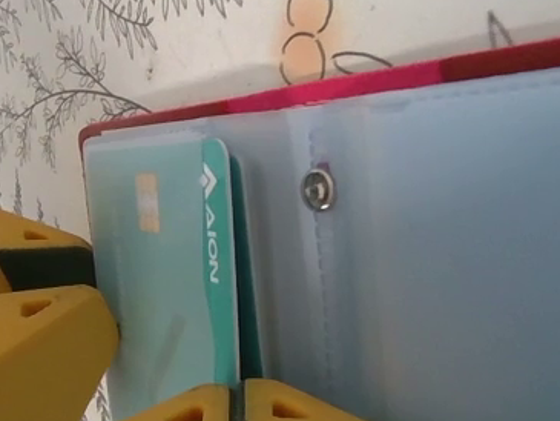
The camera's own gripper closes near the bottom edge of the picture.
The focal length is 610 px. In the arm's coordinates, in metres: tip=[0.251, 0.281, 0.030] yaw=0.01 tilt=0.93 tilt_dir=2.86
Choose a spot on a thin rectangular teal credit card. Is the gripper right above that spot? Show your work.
Thin rectangular teal credit card: pixel (160, 198)
Where the gripper would land: (283, 393)
Gap right in the image ≈ -0.025 m
Gap up in the image ≈ 0.029 m
Image right, in the arm's axes = (cos(yaw), sin(yaw)) = (cos(0.01), sin(0.01)) = (1.000, 0.010)
Image up, in the arm's axes = (-sin(yaw), cos(yaw)) = (-0.010, 1.000)
Move = gap right × image right + gap up × image up = -0.025 × (1.000, 0.010) + 0.029 × (-0.010, 1.000) = (-0.025, 0.029) m
New position = tip + move = (0.251, 0.281) + (-0.025, 0.029) = (0.226, 0.310) m
Length of the move = √((-0.025)² + 0.029²) = 0.038 m
Lined up (within 0.02 m)? 0.038 ≥ 0.02, so no
